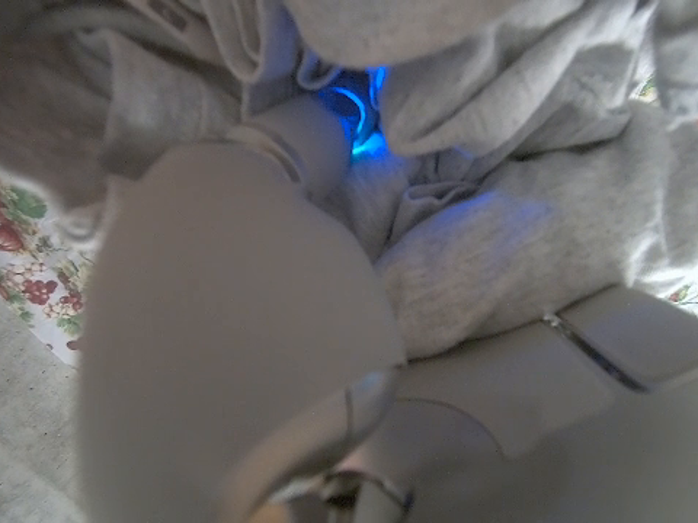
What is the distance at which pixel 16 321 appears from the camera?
3.117 ft

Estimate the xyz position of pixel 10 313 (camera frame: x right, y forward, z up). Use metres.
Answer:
(-0.874, 0.951, -0.128)

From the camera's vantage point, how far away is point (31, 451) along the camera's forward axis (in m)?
0.837

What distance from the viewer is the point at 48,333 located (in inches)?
37.80

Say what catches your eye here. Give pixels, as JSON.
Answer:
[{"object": "shirt", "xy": [546, 189]}]

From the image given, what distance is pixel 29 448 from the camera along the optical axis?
2.744ft

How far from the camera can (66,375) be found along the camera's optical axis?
3.192 ft

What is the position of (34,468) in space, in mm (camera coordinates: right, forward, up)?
(-726, 826, -448)

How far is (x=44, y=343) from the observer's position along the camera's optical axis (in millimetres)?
974

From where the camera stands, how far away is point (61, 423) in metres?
0.910

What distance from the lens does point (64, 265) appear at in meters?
0.860
